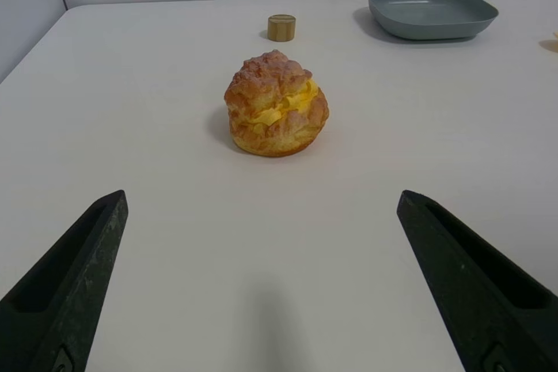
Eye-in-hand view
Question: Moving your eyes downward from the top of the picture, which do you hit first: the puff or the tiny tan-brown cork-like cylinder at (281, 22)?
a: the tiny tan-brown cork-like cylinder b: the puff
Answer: a

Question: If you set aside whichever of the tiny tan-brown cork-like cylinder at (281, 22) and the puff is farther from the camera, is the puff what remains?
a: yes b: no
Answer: a

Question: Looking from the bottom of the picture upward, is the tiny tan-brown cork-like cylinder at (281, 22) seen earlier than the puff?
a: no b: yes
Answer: a

